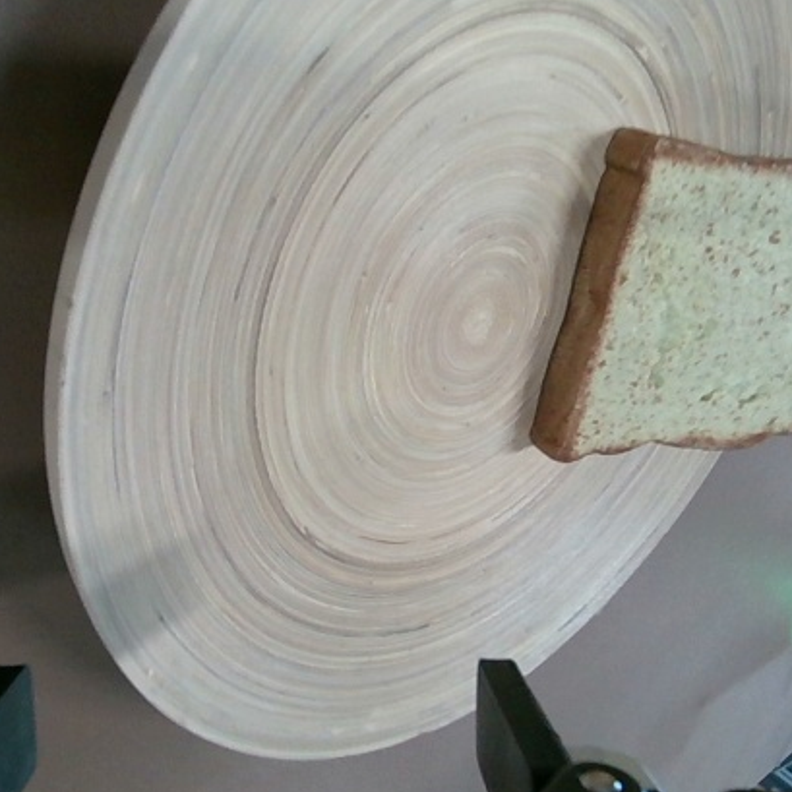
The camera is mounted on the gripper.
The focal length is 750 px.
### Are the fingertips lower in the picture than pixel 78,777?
No

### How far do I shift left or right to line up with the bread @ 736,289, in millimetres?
Right by 162 mm

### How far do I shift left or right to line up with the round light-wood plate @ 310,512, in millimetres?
Right by 12 mm

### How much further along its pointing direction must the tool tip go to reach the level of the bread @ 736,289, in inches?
4.2 in

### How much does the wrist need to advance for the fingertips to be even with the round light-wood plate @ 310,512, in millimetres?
65 mm

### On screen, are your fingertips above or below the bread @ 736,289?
Below

